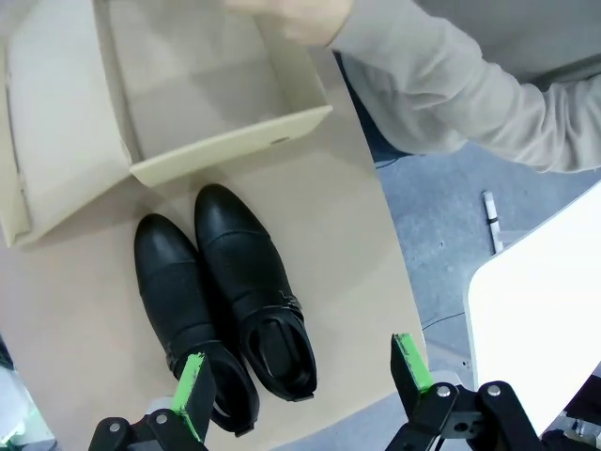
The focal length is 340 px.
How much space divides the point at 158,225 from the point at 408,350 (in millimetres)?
325

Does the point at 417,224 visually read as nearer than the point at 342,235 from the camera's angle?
No

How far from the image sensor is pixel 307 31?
263 mm

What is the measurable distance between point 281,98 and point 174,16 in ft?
0.680

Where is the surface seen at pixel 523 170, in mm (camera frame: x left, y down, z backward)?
(-1361, -377, -1748)

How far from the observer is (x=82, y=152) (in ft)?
1.221

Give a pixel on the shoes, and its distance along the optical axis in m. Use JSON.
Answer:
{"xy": [226, 301], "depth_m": 0.349}

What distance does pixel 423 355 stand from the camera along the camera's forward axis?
504mm

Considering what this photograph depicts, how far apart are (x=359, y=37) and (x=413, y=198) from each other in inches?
52.90

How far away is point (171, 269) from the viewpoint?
0.358 meters

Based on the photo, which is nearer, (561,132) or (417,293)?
(561,132)

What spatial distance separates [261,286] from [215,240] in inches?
2.89

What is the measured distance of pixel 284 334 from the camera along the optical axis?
36.7cm

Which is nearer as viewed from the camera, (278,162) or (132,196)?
(132,196)

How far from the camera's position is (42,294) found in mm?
355

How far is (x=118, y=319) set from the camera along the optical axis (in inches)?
15.09

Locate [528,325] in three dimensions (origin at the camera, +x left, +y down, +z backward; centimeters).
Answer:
(-47.4, 19.4, -58.0)

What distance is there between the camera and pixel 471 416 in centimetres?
8.2
